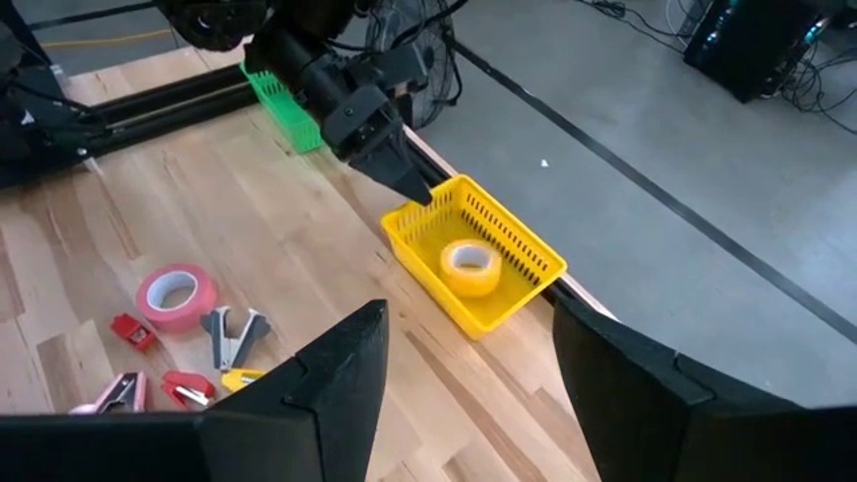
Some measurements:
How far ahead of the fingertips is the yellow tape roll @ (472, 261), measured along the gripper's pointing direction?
About 31.5 cm

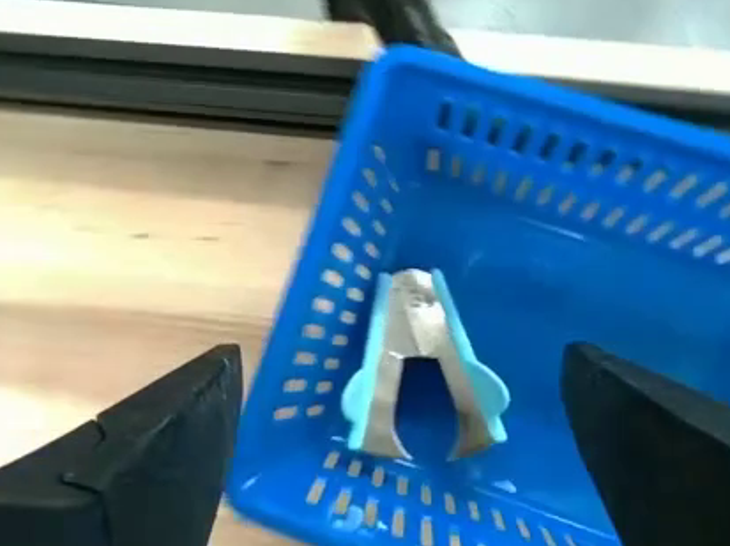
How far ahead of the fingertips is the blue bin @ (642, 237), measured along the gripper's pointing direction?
About 6.8 cm

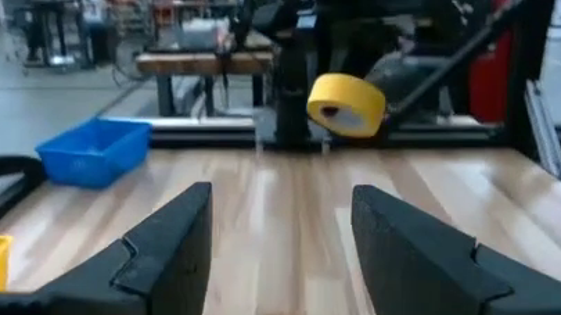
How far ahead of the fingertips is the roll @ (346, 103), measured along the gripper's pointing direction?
About 24.5 cm

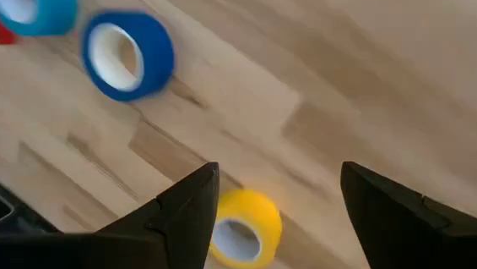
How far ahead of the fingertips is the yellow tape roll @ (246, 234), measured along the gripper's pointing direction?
About 6.9 cm

